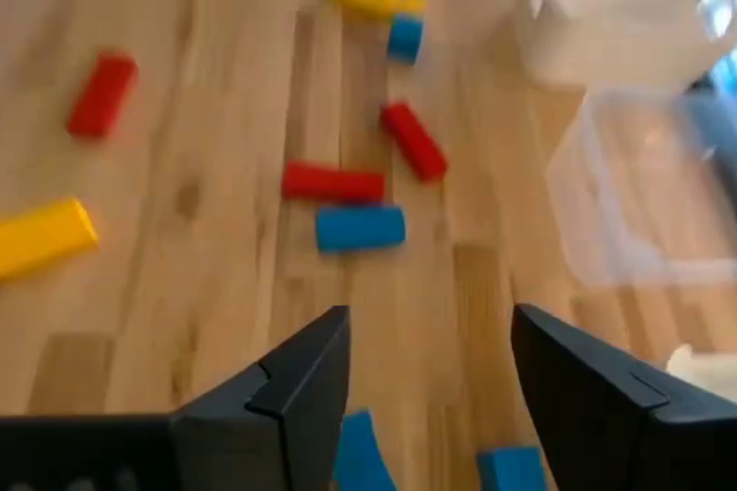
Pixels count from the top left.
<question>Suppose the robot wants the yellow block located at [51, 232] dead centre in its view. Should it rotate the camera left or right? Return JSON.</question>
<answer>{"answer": "left"}</answer>
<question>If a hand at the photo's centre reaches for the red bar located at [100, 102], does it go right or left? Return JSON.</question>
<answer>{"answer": "left"}</answer>
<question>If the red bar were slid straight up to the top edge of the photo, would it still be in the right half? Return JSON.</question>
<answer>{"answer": "no"}</answer>
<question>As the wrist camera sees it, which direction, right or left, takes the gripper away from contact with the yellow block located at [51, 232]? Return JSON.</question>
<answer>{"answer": "right"}</answer>
